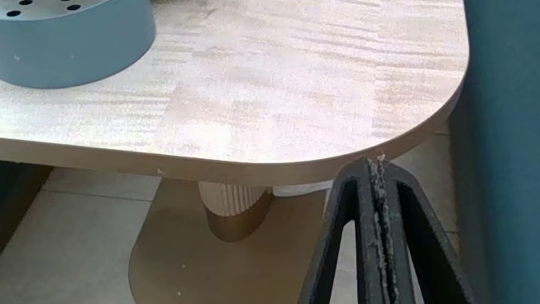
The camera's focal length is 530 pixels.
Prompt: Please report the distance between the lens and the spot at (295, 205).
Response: about 1237 millimeters

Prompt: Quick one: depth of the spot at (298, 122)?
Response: about 338 millimeters

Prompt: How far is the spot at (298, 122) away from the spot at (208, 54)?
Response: about 97 millimeters

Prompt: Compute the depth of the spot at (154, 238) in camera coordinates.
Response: about 1200 millimeters

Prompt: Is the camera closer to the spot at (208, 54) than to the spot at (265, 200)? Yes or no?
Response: yes

